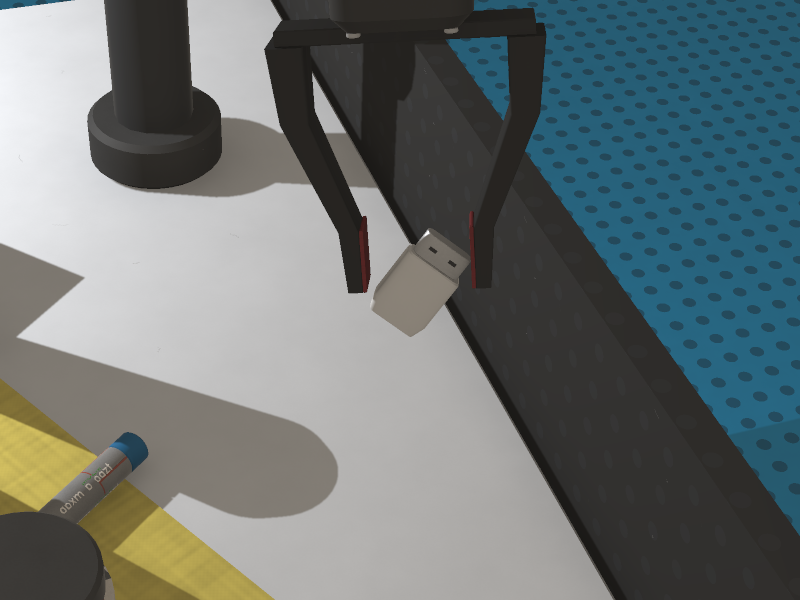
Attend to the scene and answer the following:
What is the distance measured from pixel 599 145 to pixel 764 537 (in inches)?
78.03

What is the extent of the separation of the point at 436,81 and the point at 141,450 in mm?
283

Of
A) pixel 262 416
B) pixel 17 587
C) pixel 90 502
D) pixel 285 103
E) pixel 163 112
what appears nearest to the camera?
pixel 285 103

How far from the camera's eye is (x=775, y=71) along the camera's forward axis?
2.81 m

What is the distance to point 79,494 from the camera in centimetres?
81.4

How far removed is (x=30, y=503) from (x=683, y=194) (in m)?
1.82

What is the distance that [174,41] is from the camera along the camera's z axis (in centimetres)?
101.0

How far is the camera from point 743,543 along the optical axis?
26.41 inches

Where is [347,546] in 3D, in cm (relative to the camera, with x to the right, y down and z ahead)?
(-2.7, 12.9, 81.8)

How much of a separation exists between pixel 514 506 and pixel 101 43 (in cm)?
55.1

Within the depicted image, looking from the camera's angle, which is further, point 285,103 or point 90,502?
point 90,502

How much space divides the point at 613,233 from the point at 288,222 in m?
1.44

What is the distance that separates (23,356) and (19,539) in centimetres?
29.5

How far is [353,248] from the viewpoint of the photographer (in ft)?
1.92

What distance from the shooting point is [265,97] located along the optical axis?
1.15m

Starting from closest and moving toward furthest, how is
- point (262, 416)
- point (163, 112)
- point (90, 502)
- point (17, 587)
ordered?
point (17, 587)
point (90, 502)
point (262, 416)
point (163, 112)

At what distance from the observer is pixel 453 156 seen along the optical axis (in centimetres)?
93.6

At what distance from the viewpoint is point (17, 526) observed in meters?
0.65

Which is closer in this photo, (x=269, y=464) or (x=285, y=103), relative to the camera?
(x=285, y=103)

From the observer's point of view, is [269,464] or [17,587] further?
[269,464]

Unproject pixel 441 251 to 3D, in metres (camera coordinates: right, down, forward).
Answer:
(0.016, -0.018, 0.589)

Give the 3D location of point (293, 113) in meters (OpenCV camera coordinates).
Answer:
(-0.038, -0.067, 0.565)

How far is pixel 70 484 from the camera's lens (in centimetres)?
81.9
